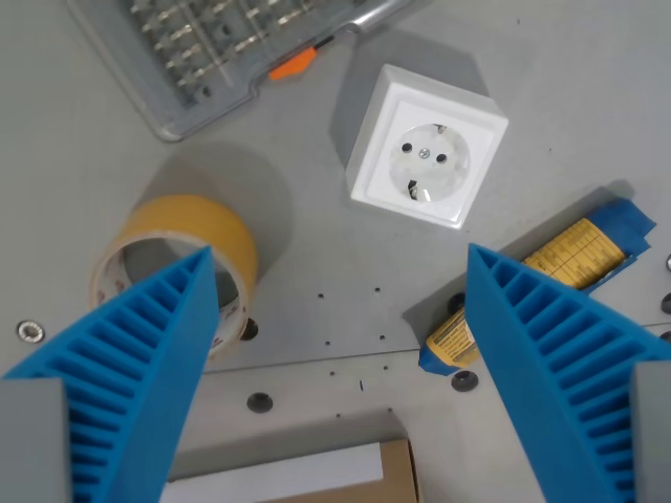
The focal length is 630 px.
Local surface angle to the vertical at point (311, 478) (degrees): 0 deg
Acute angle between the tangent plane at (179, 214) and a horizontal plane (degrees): 90 deg
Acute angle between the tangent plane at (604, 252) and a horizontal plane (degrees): 30 deg
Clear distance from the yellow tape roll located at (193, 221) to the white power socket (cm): 6.9 cm
